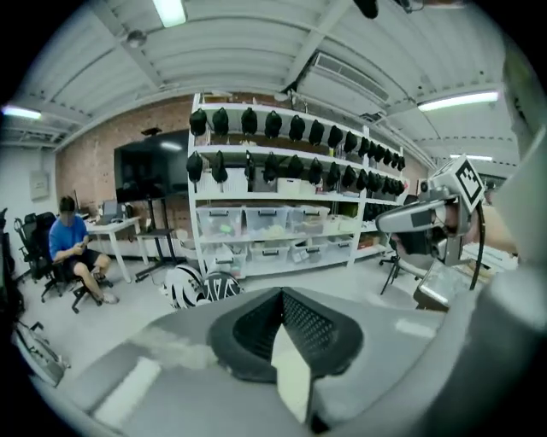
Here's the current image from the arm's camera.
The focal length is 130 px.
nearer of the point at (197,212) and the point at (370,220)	The point at (197,212).
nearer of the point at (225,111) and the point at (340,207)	The point at (225,111).
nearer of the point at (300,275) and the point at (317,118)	The point at (317,118).
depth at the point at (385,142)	2.1 metres.
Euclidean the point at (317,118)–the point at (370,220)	1.5 metres.
